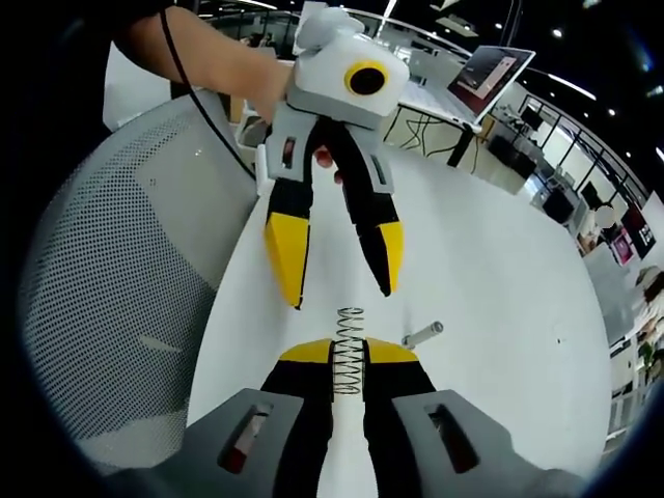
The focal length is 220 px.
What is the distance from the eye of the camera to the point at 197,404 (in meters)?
0.125

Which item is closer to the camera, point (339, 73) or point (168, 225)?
point (339, 73)

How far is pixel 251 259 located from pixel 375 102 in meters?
0.200

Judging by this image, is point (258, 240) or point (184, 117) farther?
point (258, 240)

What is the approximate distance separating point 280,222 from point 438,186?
42.2 cm

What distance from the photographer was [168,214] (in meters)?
0.166

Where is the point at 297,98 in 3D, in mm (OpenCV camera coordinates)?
(-29, -95, 118)

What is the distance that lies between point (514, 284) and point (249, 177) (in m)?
0.480

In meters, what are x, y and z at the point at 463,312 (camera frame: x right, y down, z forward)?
(0.162, 0.091, 0.251)

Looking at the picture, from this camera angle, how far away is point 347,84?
0.109 metres

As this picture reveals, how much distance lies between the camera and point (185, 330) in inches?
6.90

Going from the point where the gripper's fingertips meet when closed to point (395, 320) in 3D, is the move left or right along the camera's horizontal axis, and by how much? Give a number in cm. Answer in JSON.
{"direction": "right", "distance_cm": 5.6}

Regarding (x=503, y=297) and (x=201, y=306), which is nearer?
(x=201, y=306)

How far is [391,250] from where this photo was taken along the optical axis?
14.0 cm

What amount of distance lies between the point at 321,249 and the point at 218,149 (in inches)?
7.12

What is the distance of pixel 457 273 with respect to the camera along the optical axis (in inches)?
11.45

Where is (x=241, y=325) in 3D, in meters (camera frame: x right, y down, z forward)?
(-0.097, 0.078, 0.187)

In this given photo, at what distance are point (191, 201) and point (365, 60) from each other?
212 millimetres

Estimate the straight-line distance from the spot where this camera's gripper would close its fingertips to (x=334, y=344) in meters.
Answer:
0.027

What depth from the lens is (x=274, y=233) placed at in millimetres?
109

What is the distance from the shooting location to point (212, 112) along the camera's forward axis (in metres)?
0.191

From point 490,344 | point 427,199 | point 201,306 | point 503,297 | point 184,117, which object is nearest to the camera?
point 184,117

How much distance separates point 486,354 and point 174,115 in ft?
1.507

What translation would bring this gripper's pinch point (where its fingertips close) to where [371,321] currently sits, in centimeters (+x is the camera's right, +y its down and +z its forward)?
(2.8, 1.9, 9.6)

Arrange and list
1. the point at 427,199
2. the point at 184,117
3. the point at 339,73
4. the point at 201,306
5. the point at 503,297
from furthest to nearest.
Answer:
the point at 427,199 > the point at 503,297 > the point at 201,306 > the point at 184,117 > the point at 339,73

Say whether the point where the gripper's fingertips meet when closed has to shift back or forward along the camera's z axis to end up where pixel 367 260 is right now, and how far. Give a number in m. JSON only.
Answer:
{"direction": "forward", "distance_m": 0.023}

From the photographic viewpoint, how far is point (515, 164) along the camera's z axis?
11.185 ft
